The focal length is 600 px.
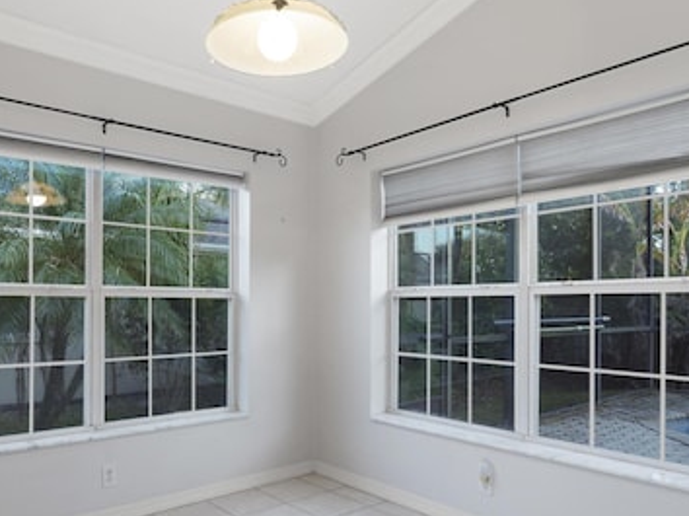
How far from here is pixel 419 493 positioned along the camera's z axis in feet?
11.4

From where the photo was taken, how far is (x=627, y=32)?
9.21ft

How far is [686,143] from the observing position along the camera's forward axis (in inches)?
105

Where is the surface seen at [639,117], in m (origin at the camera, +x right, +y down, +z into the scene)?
(1.28, -0.60, 2.81)

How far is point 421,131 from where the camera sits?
358cm

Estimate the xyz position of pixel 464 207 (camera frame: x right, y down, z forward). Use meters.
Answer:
(0.65, -0.27, 3.44)

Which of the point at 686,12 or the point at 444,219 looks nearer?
the point at 686,12

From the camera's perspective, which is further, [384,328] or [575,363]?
[384,328]

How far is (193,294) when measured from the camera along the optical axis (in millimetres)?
3669

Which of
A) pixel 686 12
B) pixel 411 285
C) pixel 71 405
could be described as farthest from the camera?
pixel 411 285

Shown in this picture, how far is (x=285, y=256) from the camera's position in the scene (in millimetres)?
4065

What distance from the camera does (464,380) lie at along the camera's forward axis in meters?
3.49

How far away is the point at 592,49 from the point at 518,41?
399mm

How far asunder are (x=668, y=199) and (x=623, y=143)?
0.32m

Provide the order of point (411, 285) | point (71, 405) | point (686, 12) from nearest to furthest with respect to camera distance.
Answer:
point (686, 12), point (71, 405), point (411, 285)

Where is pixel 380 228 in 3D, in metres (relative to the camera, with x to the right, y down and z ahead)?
(0.22, -0.18, 3.89)

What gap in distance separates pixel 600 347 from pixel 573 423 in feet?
1.33

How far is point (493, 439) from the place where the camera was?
3225 mm

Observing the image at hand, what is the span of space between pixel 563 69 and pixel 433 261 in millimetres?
1266

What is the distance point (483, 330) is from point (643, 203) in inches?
40.1

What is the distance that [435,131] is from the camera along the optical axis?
11.7ft

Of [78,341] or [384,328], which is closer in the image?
[78,341]

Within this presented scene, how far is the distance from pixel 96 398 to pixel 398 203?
7.01 feet
